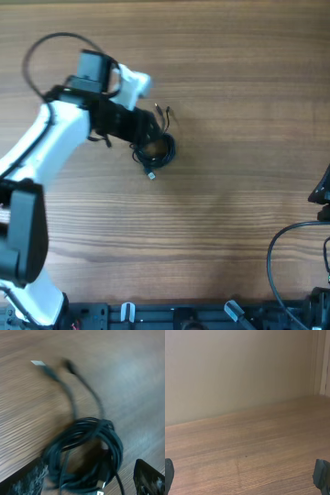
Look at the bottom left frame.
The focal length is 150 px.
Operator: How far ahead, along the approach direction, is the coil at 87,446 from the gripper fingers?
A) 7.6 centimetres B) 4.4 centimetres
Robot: A)
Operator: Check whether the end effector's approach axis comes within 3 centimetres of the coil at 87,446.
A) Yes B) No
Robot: B)
